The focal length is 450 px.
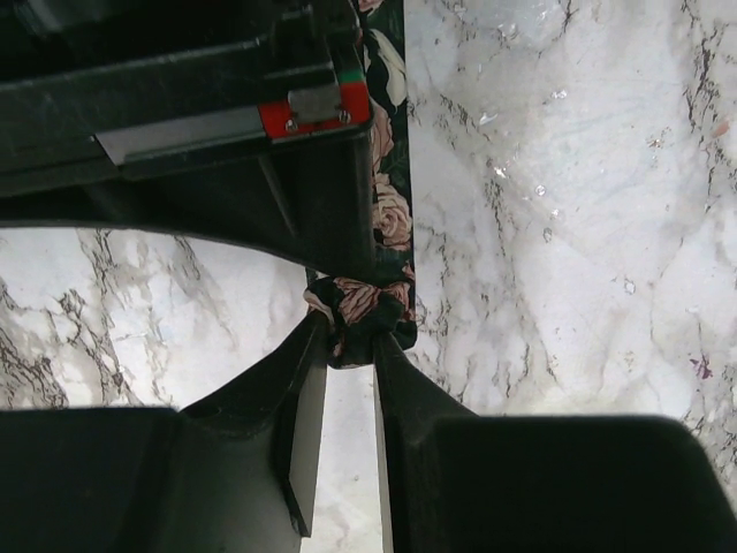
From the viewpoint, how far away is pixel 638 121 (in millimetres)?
159

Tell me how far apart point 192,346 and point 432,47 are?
0.515 ft

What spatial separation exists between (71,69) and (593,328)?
0.649 ft

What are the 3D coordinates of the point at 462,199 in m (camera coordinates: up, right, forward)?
(0.031, 0.035, 0.173)

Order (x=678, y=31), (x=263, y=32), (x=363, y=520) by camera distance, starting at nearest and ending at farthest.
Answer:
1. (x=263, y=32)
2. (x=678, y=31)
3. (x=363, y=520)

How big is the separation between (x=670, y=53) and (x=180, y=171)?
161mm

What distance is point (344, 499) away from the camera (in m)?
0.242

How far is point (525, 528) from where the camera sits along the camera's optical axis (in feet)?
0.107

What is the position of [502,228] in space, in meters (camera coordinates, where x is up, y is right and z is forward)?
(0.021, 0.051, 0.177)

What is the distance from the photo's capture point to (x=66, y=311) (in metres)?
0.197

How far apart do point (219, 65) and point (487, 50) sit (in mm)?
112

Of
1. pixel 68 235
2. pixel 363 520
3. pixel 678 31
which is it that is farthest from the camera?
pixel 363 520

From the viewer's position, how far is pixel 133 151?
0.081m

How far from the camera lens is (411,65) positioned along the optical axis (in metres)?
0.153

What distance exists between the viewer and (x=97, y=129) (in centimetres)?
7.7

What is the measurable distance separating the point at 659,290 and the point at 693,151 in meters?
0.057

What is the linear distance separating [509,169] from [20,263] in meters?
0.203

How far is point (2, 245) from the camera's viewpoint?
7.28 inches

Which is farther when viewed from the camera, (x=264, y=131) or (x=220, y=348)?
(x=220, y=348)

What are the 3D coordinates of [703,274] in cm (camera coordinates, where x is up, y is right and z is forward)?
(0.3, 13.6, 18.3)

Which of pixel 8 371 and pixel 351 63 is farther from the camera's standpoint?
pixel 8 371

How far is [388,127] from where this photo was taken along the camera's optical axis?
0.153m

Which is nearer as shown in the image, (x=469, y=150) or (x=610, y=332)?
(x=469, y=150)
